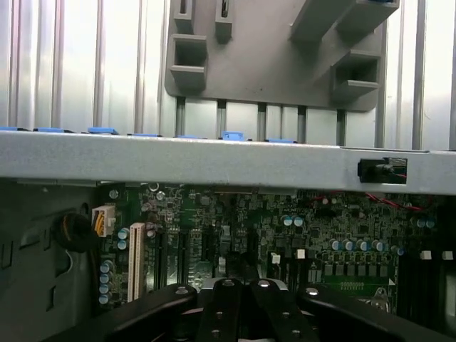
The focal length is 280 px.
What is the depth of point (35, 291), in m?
0.174
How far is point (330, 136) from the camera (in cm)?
27.9
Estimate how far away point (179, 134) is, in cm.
27.3
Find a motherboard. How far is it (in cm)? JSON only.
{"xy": [189, 234], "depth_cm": 25.3}
